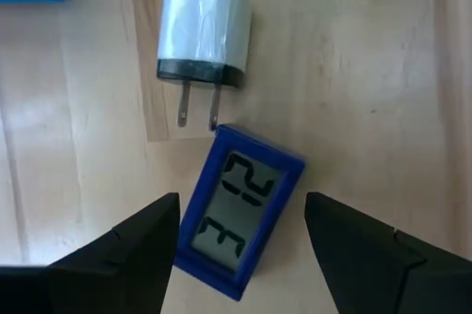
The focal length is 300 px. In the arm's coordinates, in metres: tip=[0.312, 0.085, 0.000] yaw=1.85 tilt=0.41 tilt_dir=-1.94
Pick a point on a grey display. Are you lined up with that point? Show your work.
Grey display: at (250, 180)
Going straight down, the gripper lands at: (245, 202)
Error right in the picture ≈ 0.002 m
Error up in the picture ≈ 0.010 m
Picture right, in the arm's axes = (cos(yaw), sin(yaw)) = (cos(1.85), sin(1.85)) = (-0.276, 0.961)
Picture up, in the arm's axes = (-sin(yaw), cos(yaw)) = (-0.961, -0.276)
Move = error right · picture right + error up · picture up = 0.002 · (-0.276, 0.961) + 0.010 · (-0.961, -0.276) = (-0.010, -0.001) m
Goal = tip + move = (0.312, 0.085) + (-0.010, -0.001) = (0.302, 0.084) m
Distance to move = √((-0.010)² + (-0.001)²) = 0.010 m
Lined up (within 0.02 m)? 0.010 < 0.02, so yes
